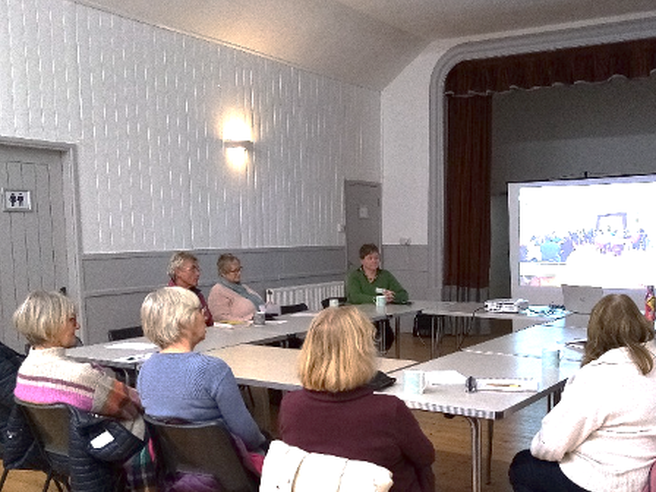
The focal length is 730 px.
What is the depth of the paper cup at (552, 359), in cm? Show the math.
Opposite edges: (550, 347), (550, 371)
Physical size ≈ 11.1 cm
Apparent size = 371 - 347 = 24 px
Distance = focal length * physical size / apparent size = 730 * 11.1 / 24 = 337.6 cm
